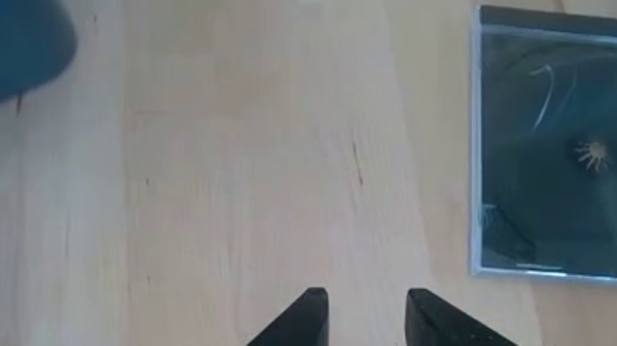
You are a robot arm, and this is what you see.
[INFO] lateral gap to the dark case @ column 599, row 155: Right by 13.2 cm
